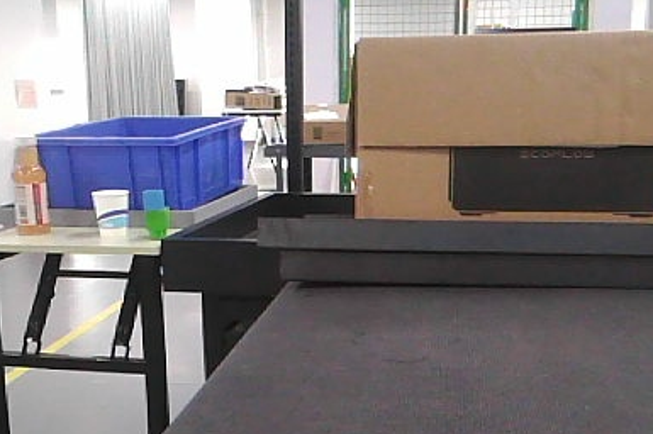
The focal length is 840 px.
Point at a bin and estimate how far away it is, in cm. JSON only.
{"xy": [139, 160], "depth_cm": 179.1}
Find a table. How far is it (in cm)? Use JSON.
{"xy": [55, 241], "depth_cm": 175.4}
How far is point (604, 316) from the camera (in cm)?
78.7
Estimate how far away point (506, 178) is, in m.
1.073
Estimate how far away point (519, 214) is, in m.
1.078
